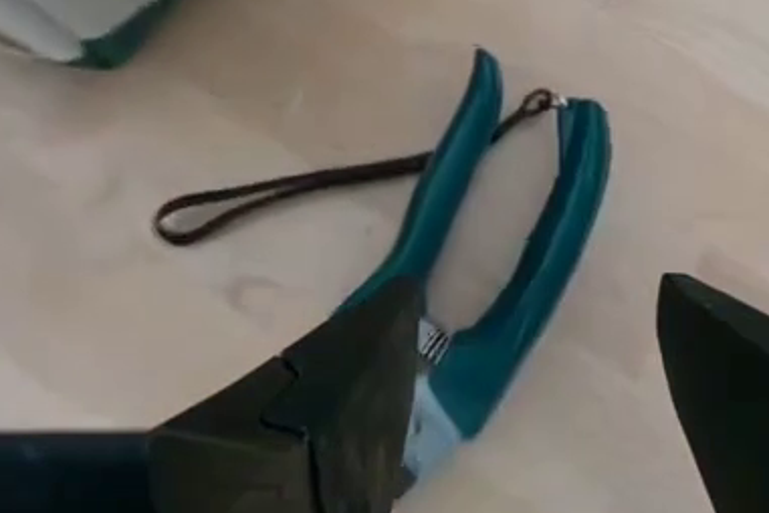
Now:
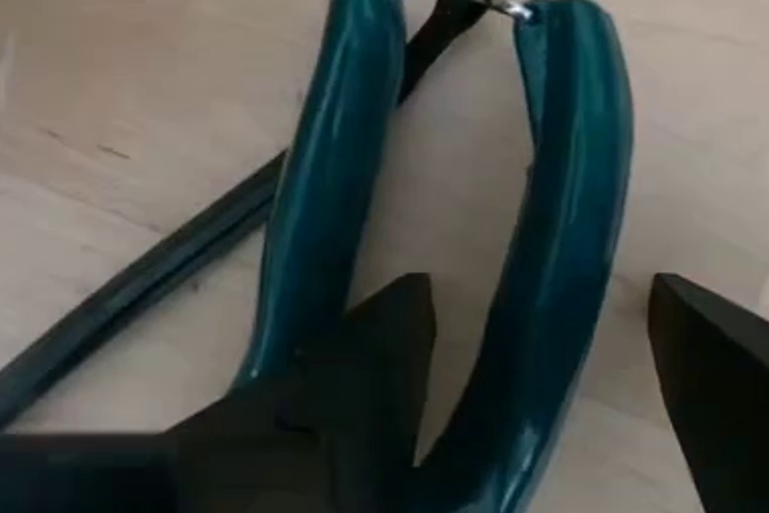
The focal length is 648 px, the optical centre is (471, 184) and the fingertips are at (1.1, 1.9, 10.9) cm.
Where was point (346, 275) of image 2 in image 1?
[448, 222]
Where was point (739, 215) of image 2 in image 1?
[671, 252]
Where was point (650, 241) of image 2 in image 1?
[616, 255]
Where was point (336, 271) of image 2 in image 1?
[447, 216]
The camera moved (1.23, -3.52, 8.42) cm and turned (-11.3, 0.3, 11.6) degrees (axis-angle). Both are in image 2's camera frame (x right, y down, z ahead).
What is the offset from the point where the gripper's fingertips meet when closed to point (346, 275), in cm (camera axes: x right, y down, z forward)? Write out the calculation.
Same point in image 1: (448, 222)
Lens distortion: small
Without the rotation = (448, 222) rotated by (11.3, -0.3, -11.6) degrees = (440, 99)
Disparity in y = 99 - 275 = -176 px
Pixels from centre = 99 - 184 = -85 px
Depth = (focal length × move down - pixels from centre × move ahead) / disparity = (648 × (-3.52) - (-85) × 8.42) / (-176) = (-2280.96 - (-715.7)) / (-176) = -1565.26 / (-176) = 8.9 cm
Right of the camera = (x - centre x) × depth / focal length = (346 - 471) × 8.9 / 648 = -1.7 cm
Down from the camera = (y - centre y) × depth / focal length = (275 - 184) × 8.9 / 648 = 1.2 cm
From the fingertips = (right, down, depth) - fingertips = (-1.7, 1.2, 8.9) - (1.1, 1.9, 10.9) = (-2.8, -0.7, -2.0) cm
Would closing now pinch that exact spot? maybe
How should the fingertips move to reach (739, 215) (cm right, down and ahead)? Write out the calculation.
Same point in image 1: (671, 252)
Lens distortion: small
Without the rotation = (671, 252) rotated by (11.3, -0.3, -11.6) degrees = (665, 83)
Disparity in y = 83 - 215 = -132 px
Pixels from centre = 83 - 184 = -101 px
Depth = (focal length × move down - pixels from centre × move ahead) / disparity = (648 × (-3.52) - (-101) × 8.42) / (-132) = (-2280.96 - (-850.42)) / (-132) = -1430.54 / (-132) = 10.8 cm
Right of the camera = (x - centre x) × depth / focal length = (739 - 471) × 10.8 / 648 = 4.5 cm
Down from the camera = (y - centre y) × depth / focal length = (215 - 184) × 10.8 / 648 = 0.5 cm
From the fingertips = (right, down, depth) - fingertips = (4.5, 0.5, 10.8) - (1.1, 1.9, 10.9) = (3.4, -1.4, -0.1) cm
Would closing now pinch that exact spot? maybe
